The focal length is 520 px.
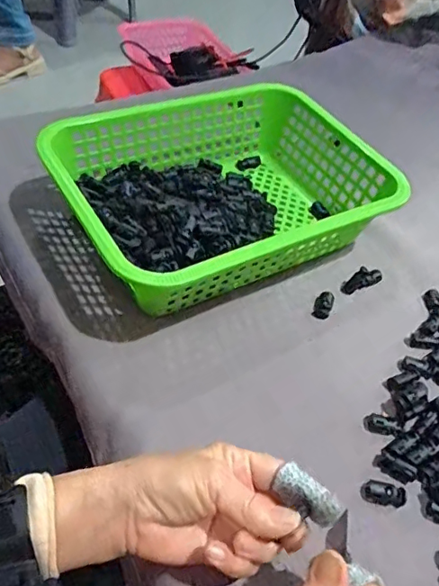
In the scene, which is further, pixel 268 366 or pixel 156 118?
pixel 156 118

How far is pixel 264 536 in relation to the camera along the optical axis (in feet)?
0.972

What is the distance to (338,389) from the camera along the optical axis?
0.430m

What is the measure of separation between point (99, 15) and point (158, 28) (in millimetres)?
880

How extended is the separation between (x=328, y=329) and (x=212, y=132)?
25.3 cm

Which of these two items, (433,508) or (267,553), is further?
(433,508)

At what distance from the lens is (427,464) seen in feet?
1.270

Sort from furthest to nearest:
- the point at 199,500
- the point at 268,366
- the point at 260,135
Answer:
the point at 260,135
the point at 268,366
the point at 199,500

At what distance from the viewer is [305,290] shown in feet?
1.620

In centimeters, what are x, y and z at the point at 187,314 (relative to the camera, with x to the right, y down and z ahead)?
(-2.8, 1.9, 46.0)

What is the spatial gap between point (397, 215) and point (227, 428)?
0.323 metres

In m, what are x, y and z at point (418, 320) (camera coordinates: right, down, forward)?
(0.184, 0.026, 0.487)

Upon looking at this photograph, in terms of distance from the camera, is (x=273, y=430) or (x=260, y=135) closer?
(x=273, y=430)

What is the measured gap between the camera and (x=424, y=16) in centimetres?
95.6

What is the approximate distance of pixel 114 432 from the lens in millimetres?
389

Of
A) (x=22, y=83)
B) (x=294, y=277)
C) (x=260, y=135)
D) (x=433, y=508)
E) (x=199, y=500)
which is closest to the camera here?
(x=199, y=500)

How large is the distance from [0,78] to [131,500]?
63.70 inches

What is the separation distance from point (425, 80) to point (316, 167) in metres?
0.380

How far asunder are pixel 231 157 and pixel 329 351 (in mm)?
271

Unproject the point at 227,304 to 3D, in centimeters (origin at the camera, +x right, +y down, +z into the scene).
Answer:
(0.7, 1.0, 47.0)

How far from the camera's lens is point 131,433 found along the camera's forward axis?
391mm

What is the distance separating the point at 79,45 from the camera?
1727 millimetres

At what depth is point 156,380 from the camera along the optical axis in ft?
1.331
